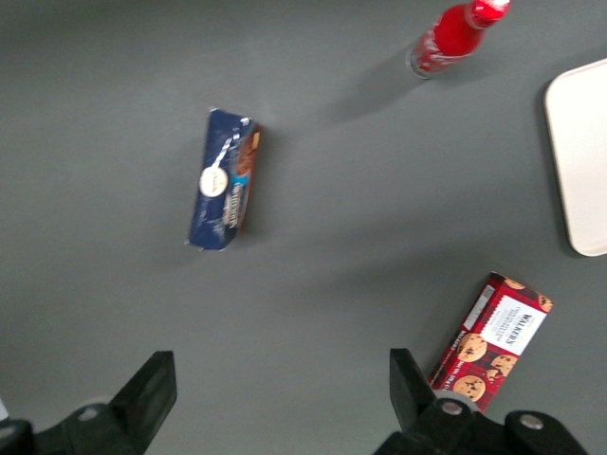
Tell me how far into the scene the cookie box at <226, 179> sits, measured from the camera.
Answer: 40.7cm
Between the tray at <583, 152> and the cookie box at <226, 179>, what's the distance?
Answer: 43.7cm
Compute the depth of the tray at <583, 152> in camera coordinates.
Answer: 45.3cm
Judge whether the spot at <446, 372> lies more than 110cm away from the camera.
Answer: nope
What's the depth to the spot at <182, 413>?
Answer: 56.0cm
